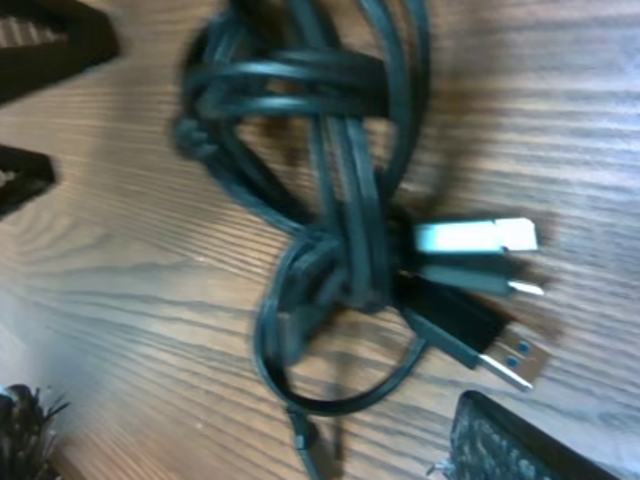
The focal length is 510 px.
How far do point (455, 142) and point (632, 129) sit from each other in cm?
4.2

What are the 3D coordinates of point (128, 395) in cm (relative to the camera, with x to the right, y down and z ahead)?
(-11.2, 9.1, 28.8)

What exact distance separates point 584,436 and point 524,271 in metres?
0.043

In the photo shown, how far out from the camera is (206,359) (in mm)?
236

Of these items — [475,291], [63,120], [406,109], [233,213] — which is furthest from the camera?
[63,120]

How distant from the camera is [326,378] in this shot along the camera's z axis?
0.627ft

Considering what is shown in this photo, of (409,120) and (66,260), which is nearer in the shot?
(409,120)

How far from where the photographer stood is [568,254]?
13.6 centimetres

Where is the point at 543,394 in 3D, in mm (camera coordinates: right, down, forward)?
(58, 41, 144)

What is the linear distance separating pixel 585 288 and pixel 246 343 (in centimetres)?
13.1

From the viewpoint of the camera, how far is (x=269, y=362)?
0.527 ft

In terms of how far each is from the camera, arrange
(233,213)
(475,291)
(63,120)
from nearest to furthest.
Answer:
(475,291) → (233,213) → (63,120)

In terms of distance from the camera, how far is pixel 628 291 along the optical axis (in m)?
0.129

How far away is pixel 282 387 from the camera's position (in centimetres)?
16.1

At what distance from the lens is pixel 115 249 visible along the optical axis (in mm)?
280

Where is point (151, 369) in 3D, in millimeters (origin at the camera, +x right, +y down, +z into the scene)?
(-91, 70, 268)

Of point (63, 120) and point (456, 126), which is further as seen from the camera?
point (63, 120)

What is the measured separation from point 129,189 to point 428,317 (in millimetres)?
184

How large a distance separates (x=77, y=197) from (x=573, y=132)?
274 millimetres

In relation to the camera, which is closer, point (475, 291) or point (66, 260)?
point (475, 291)

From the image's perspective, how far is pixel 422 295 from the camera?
0.149 meters

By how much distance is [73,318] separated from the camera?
32.6 cm

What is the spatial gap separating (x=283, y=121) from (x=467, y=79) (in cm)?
7.0
